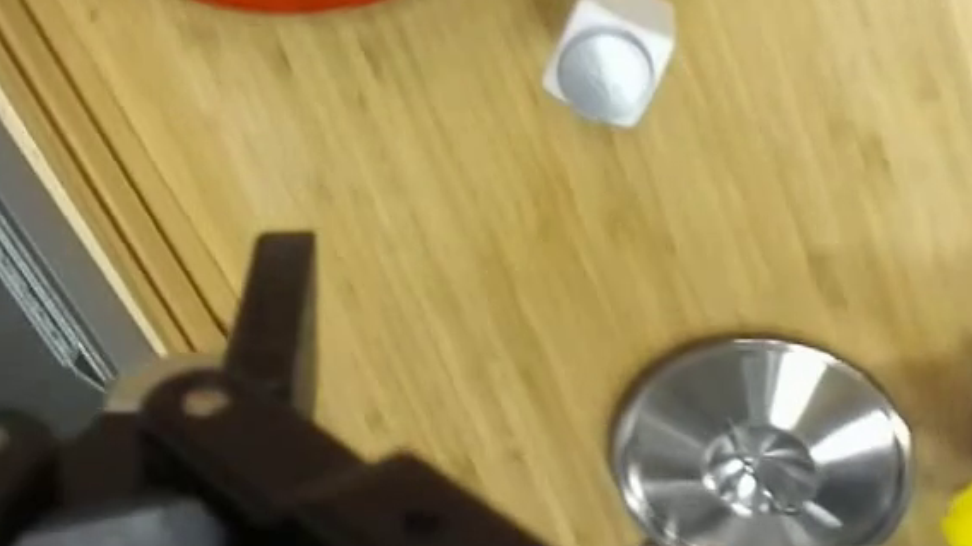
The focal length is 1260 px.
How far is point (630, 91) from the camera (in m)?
0.417
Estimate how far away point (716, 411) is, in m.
0.529
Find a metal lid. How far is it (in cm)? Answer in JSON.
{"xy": [764, 439], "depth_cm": 52.9}
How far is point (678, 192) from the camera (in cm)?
49.6
